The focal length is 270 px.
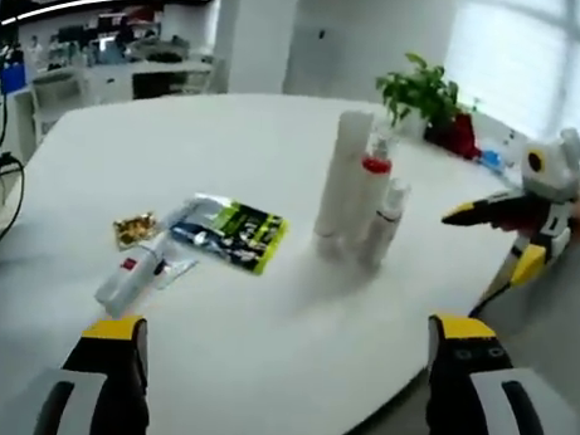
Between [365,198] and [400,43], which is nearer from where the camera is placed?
[365,198]

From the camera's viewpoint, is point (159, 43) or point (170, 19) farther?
point (170, 19)

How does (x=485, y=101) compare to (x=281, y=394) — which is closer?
(x=281, y=394)

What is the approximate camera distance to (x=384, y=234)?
0.309 m

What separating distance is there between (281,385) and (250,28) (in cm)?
309.4

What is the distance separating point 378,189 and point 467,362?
0.279m

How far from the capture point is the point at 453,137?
95.9cm

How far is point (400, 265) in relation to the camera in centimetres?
36.2

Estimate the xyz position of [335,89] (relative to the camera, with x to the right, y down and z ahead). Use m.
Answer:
(0.587, -1.633, 3.130)

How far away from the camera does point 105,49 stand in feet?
7.272

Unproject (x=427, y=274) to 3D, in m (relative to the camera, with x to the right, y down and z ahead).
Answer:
(0.202, 0.088, 0.354)

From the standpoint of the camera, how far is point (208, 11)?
177.39 inches

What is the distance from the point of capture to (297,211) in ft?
1.425

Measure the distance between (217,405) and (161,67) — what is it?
104.67 inches

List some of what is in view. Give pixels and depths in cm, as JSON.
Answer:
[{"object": "small white spray bottle", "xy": [388, 223], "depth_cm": 30.0}, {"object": "round white table", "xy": [258, 337], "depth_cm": 24.5}, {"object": "potted plant", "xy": [429, 93], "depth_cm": 86.1}, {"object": "red collar", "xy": [378, 166], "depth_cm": 30.8}, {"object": "red label", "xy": [128, 267], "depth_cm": 24.4}, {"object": "tall white tube", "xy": [344, 175], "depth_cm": 29.1}]

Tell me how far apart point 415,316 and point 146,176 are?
0.492 m

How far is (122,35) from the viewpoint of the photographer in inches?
90.79

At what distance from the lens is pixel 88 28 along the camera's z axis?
119.13 inches
